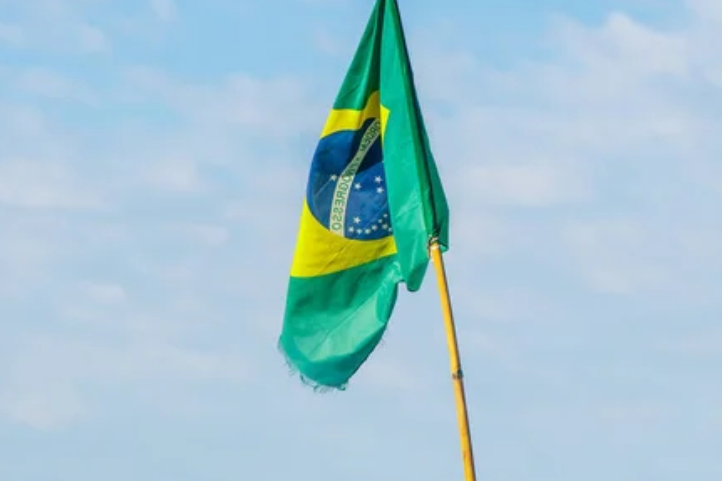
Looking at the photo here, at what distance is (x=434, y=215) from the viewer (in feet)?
76.0

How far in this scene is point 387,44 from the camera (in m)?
24.3

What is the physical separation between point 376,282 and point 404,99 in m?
2.60

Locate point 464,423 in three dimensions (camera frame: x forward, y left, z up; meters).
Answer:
(21.22, -1.28, -2.24)

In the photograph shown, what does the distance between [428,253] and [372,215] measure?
1.48m

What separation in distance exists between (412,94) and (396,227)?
185 centimetres

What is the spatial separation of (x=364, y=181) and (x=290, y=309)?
2.15 m

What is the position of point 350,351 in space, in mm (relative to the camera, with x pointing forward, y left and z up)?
(24250, 141, -1551)

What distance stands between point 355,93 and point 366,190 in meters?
1.39

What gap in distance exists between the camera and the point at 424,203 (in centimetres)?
2323

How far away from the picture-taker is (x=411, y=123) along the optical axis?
23674 millimetres

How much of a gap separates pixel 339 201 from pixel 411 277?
183cm

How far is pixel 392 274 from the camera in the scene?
24036 millimetres

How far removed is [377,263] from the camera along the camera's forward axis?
79.8 ft

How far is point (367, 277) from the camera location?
24.4 metres

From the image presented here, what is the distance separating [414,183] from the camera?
23622mm

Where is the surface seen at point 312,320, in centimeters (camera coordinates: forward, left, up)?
(2477, 70, -115)

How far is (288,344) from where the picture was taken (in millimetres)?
24813
